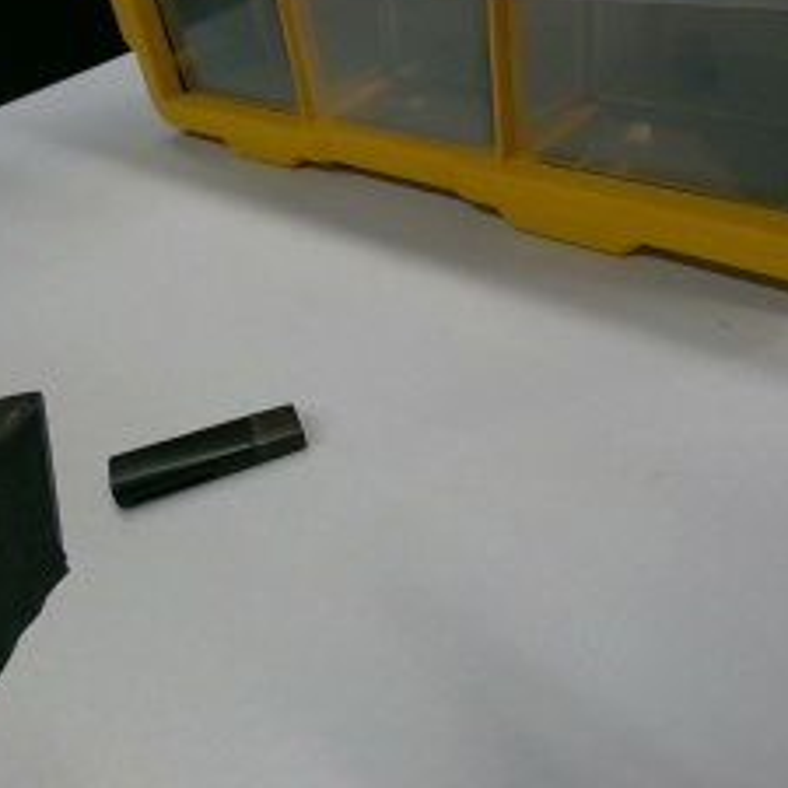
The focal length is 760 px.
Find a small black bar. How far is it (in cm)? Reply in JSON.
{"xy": [162, 467], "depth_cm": 22.9}
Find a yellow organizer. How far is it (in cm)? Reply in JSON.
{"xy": [702, 103], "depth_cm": 24.7}
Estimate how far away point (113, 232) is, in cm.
38.3
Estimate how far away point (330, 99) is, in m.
0.37
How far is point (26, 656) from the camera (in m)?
0.19
